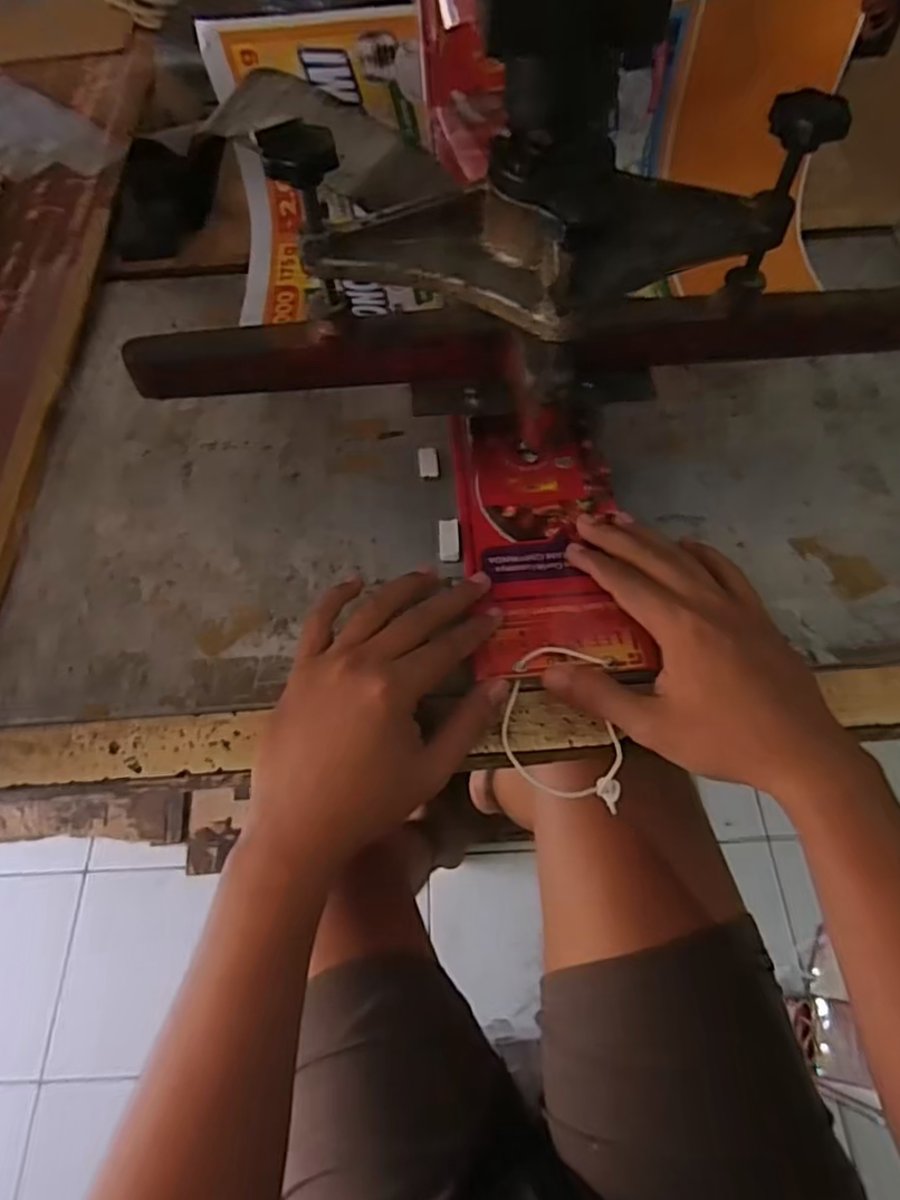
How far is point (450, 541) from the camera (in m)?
0.425
